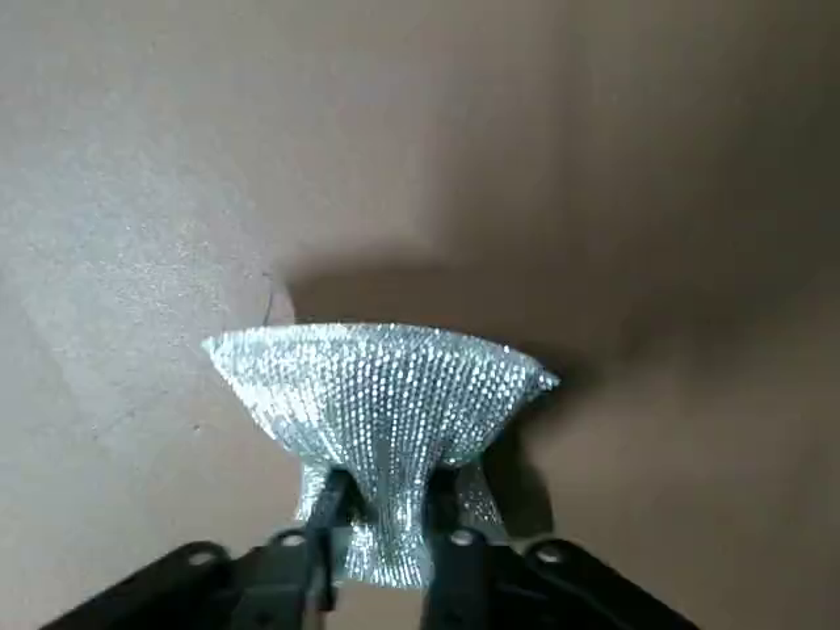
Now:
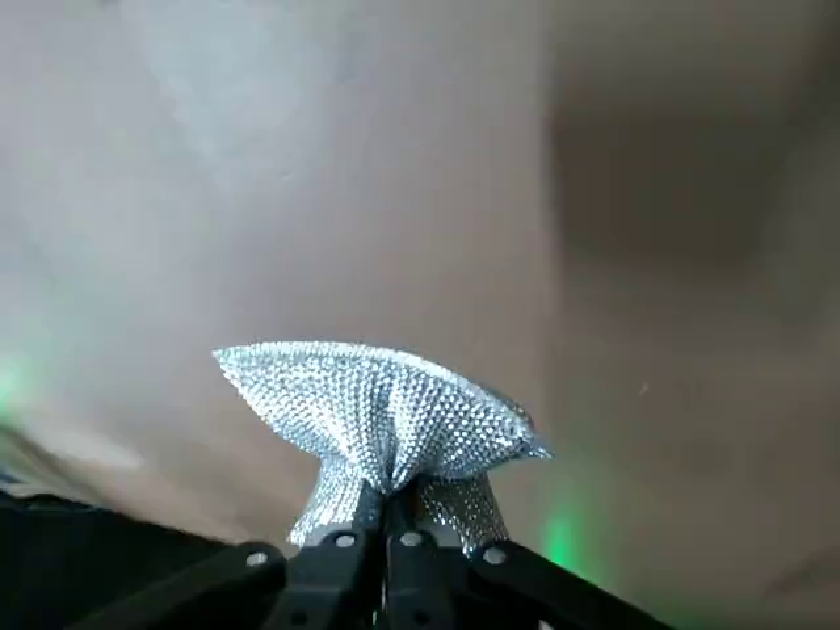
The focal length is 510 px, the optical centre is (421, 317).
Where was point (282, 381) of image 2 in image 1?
moved
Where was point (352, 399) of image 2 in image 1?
moved
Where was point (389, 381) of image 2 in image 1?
moved
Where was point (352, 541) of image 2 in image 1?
on the gripper
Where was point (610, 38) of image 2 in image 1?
[543, 273]
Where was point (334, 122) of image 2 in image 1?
hidden
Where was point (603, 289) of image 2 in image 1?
[570, 510]
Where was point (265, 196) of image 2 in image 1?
[178, 449]
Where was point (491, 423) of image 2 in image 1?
moved
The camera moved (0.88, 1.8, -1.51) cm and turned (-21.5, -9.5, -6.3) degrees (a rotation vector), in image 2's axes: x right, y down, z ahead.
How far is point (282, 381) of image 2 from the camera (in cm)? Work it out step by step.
In image 1: it moved, so can't triangulate
Estimated depth ≈ 13.2 cm
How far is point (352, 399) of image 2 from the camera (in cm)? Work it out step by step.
In image 1: it moved, so can't triangulate
Estimated depth ≈ 12.9 cm
